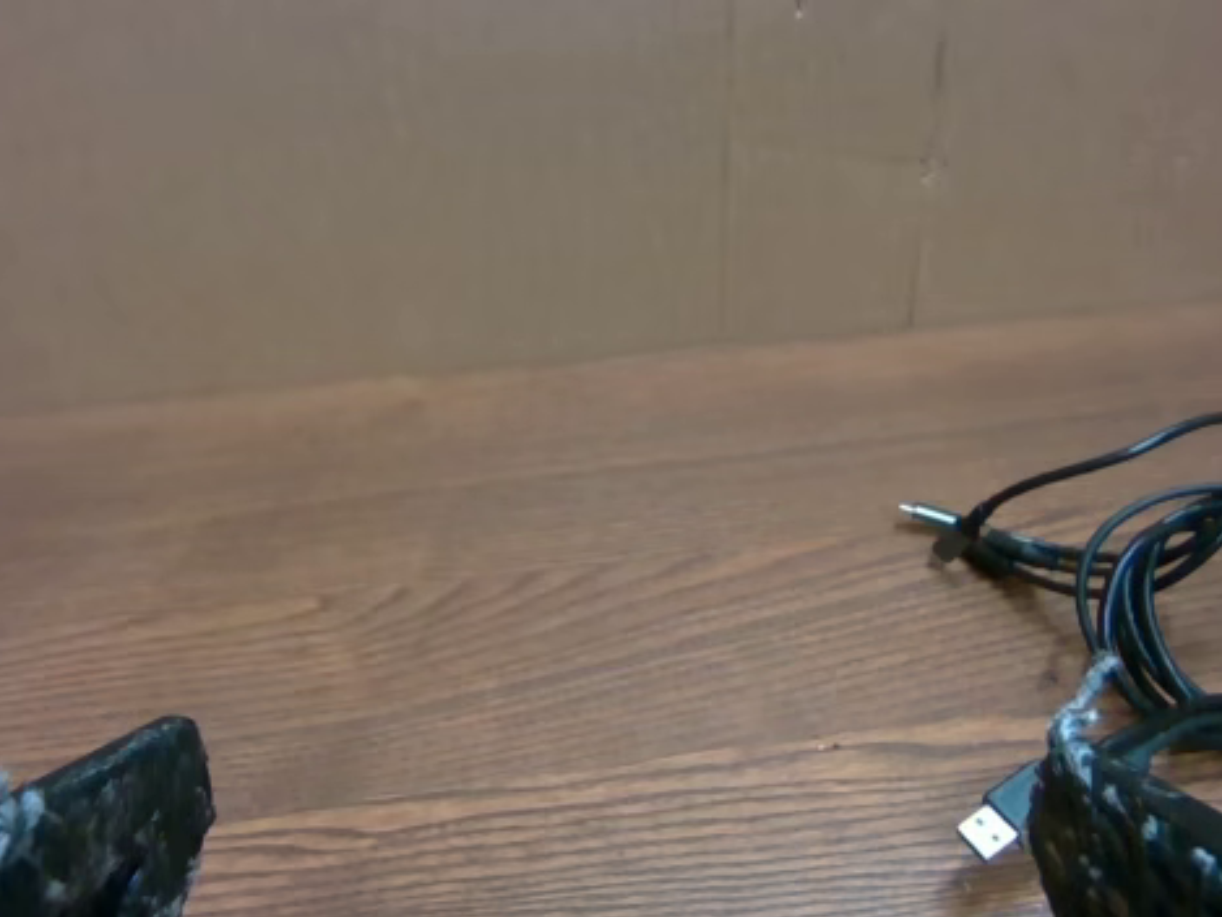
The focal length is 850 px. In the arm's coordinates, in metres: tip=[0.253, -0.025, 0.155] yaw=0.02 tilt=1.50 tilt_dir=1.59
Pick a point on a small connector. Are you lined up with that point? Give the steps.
Small connector: pixel (996, 824)
Where the gripper would land if lowered straight down: below the picture
Gap right in the picture ≈ 0.101 m
Gap up in the picture ≈ 0.093 m
Picture right, in the arm's axes = (cos(yaw), sin(yaw)) = (cos(0.02), sin(0.02)) = (1.000, 0.020)
Picture up, in the arm's axes = (-sin(yaw), cos(yaw)) = (-0.020, 1.000)
Move = gap right · picture right + gap up · picture up = 0.101 · (1.000, 0.020) + 0.093 · (-0.020, 1.000) = (0.099, 0.095) m
Target = tip + move = (0.253, -0.025) + (0.099, 0.095) = (0.352, 0.070) m
Distance to move = √(0.099² + 0.095²) = 0.137 m
Lined up (within 0.02 m)? 0.137 ≥ 0.02, so no
